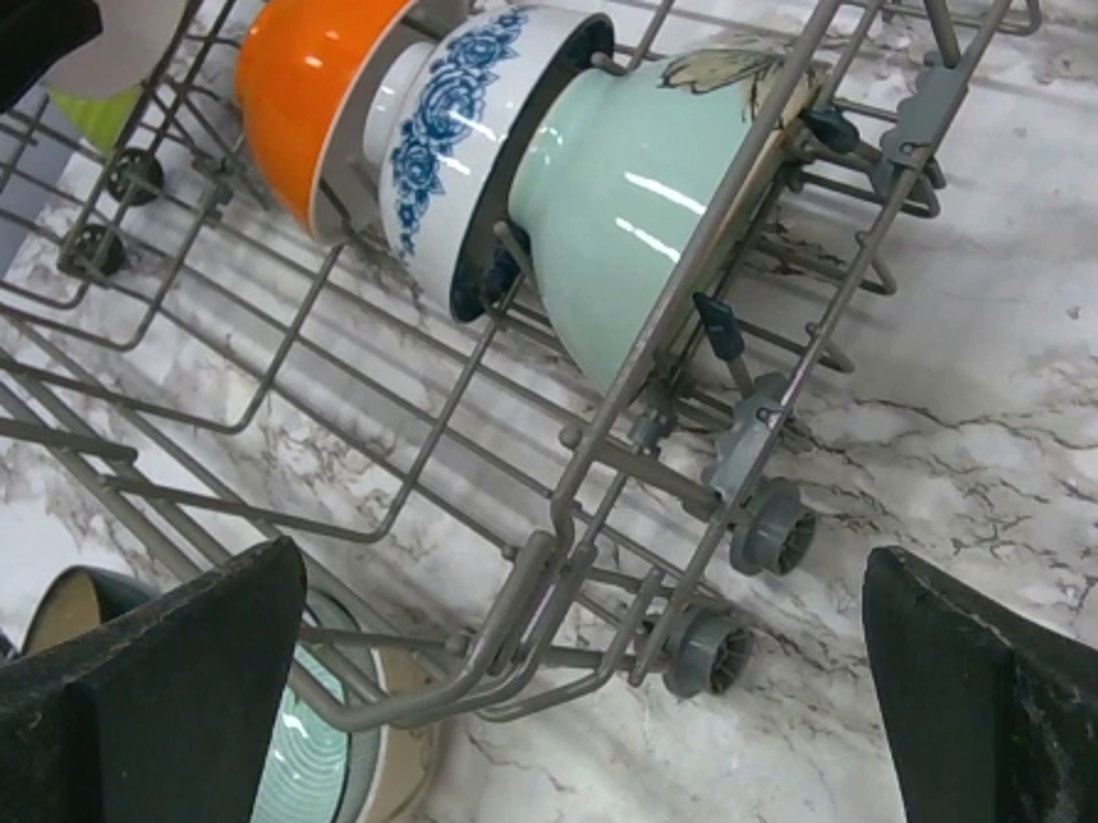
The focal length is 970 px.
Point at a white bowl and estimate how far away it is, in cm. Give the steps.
Position in the image: (463, 104)
Edge pixels: (408, 269), (522, 8)
Apparent span = √((522 - 408)² + (269 - 8)²) = 285 px
Physical span ≈ 9.1 cm
Distance from the camera = focal length × physical span / apparent span = 970 × 9.1 / 285 = 31.0 cm
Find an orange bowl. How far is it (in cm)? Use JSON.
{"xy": [320, 50], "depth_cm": 34.1}
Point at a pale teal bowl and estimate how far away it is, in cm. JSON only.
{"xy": [632, 153], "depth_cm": 25.4}
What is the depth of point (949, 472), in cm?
32.8
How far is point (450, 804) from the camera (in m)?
0.39
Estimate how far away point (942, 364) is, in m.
0.34
